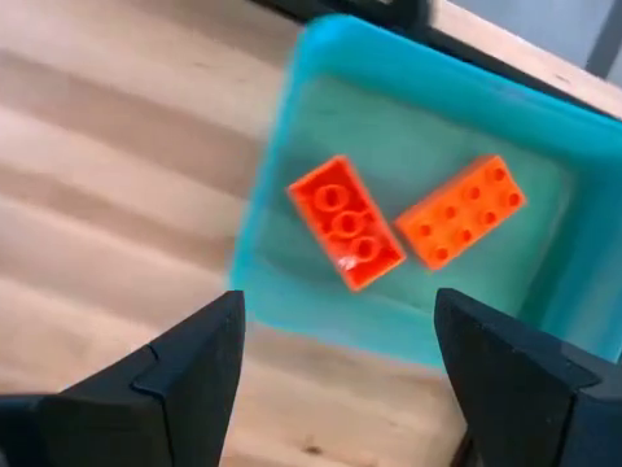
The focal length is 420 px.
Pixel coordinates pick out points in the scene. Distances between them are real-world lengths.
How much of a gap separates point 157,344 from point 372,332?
195 mm

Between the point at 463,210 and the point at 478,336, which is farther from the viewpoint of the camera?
the point at 463,210

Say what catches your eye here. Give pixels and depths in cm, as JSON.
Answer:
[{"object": "teal tray", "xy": [608, 169], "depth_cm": 22.3}]

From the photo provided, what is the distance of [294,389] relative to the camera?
0.259m

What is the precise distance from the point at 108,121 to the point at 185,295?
10.3 cm

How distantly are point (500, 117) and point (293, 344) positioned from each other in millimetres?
169

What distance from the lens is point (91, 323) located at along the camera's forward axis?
0.236 meters

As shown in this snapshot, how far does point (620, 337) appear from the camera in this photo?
19.9cm

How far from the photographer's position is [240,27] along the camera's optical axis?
0.219m

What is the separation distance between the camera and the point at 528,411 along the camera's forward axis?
0.227 feet

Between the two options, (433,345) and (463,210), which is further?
(433,345)

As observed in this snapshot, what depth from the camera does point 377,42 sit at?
6.68 inches

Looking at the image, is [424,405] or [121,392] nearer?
[121,392]

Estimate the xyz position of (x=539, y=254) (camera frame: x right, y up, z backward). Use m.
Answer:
(0.139, -0.013, -0.256)

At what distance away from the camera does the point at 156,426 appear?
0.057 m

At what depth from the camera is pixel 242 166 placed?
0.759 feet

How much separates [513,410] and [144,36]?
23.0 centimetres

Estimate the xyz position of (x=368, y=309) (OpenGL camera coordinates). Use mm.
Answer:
(34, -45, -252)
